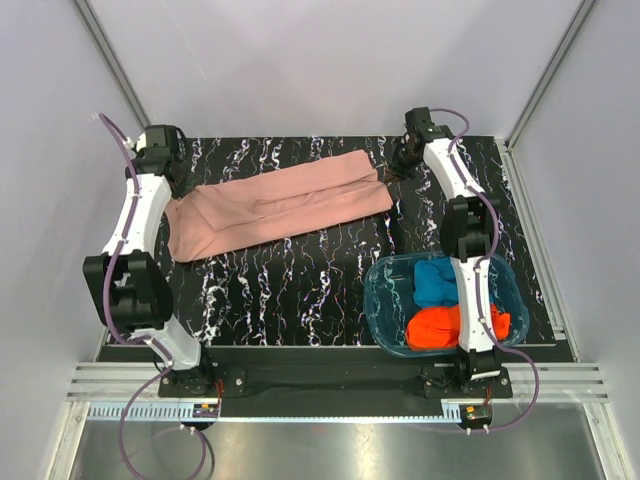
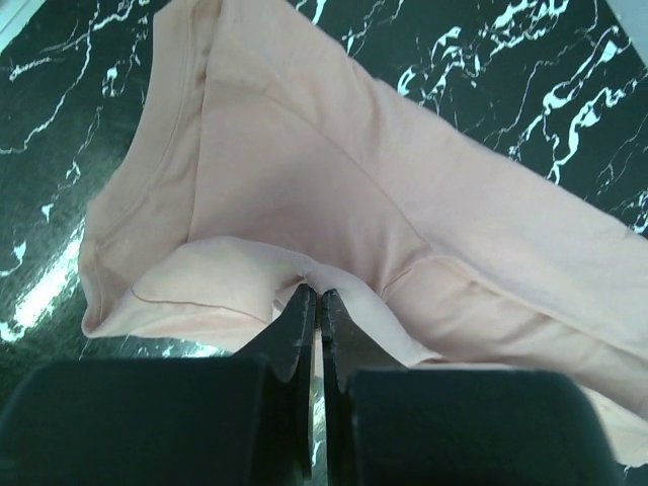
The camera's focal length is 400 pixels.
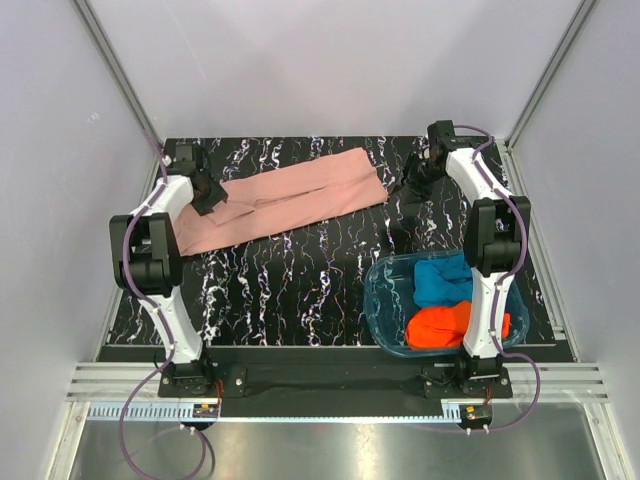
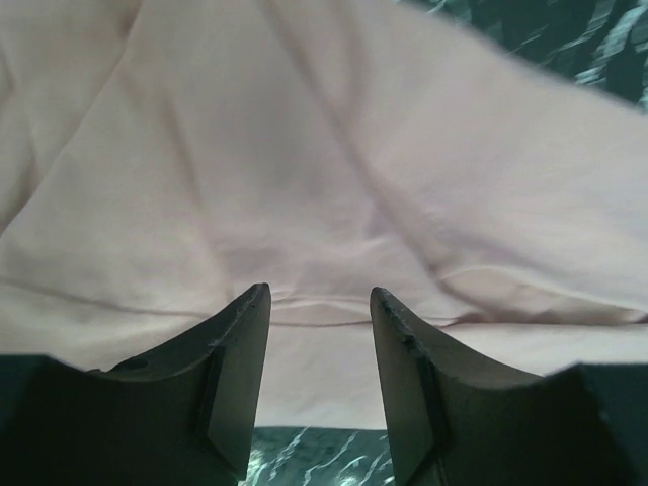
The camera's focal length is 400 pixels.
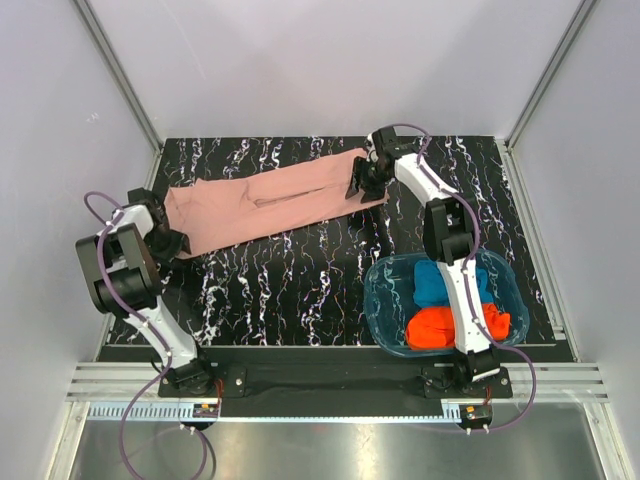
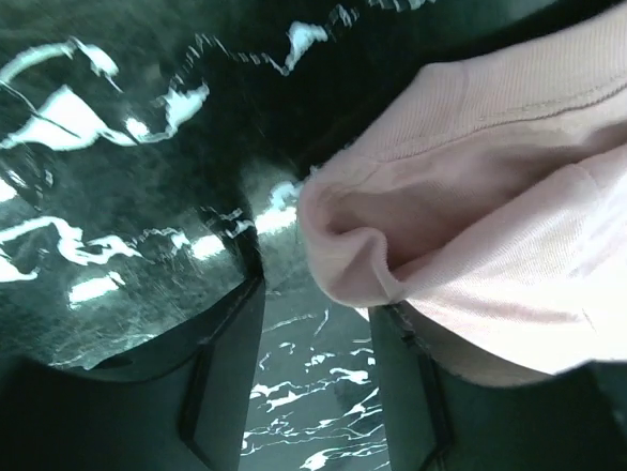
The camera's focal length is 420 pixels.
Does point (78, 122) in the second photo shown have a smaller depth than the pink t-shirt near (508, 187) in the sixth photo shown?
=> No
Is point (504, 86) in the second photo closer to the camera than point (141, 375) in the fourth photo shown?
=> No
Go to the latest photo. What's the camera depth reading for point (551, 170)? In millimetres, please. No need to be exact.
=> Roughly 132 millimeters
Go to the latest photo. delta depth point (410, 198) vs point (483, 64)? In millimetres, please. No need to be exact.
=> Roughly 29 millimeters
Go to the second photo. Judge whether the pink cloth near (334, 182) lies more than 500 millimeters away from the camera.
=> No
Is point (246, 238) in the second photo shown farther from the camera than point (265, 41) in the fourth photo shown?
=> Yes
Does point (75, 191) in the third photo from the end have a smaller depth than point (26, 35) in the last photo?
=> No
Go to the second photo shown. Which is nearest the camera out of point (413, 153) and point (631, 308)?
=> Point (413, 153)
